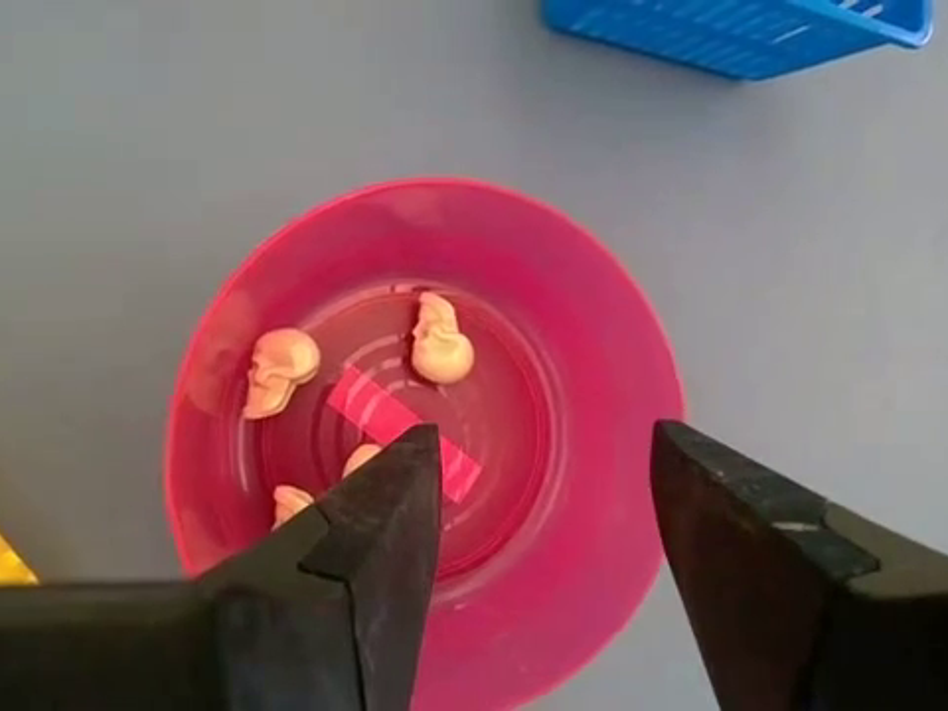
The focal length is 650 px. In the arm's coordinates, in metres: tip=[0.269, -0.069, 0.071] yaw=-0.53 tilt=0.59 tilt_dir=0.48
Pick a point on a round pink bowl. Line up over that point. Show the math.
Round pink bowl: at (506, 297)
Spot straight below the gripper: (433, 455)
Error right in the image ≈ 0.017 m
Error up in the image ≈ 0.045 m
Image right, in the arm's axes = (cos(yaw), sin(yaw)) = (cos(-0.53), sin(-0.53)) = (0.863, -0.506)
Image up, in the arm's axes = (-sin(yaw), cos(yaw)) = (0.506, 0.863)
Move = error right × image right + error up × image up = 0.017 × (0.863, -0.506) + 0.045 × (0.506, 0.863) = (0.037, 0.030) m
New position = tip + move = (0.269, -0.069) + (0.037, 0.030) = (0.306, -0.039) m
Length of the move = √(0.037² + 0.030²) = 0.048 m
Already lined up (within 0.02 m)? 0.048 ≥ 0.02, so no
